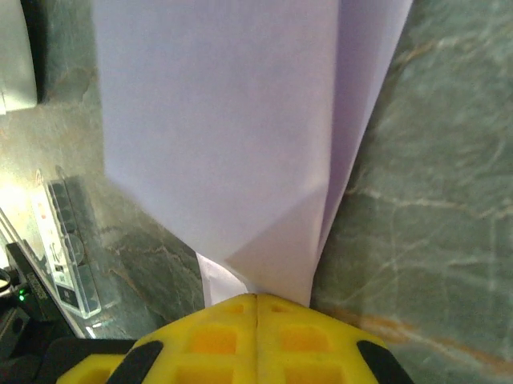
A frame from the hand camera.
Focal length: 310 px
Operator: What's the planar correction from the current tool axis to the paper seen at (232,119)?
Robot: Left 0.008 m, then up 0.053 m.
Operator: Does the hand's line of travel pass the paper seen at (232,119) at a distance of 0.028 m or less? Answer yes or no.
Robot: No.
